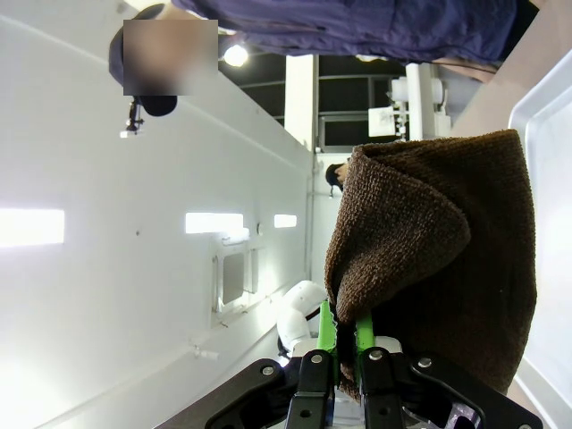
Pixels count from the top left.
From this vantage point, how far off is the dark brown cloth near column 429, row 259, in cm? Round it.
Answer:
11 cm.
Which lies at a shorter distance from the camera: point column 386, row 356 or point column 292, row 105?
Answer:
Point column 386, row 356 is nearer the lens.
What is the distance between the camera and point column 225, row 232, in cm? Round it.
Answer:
Its depth is about 310 cm.
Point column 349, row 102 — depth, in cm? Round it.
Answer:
Maybe 562 cm.
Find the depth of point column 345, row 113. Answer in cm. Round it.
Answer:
It's roughly 564 cm from the lens.
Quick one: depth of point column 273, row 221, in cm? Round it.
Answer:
Roughly 417 cm from the viewpoint.
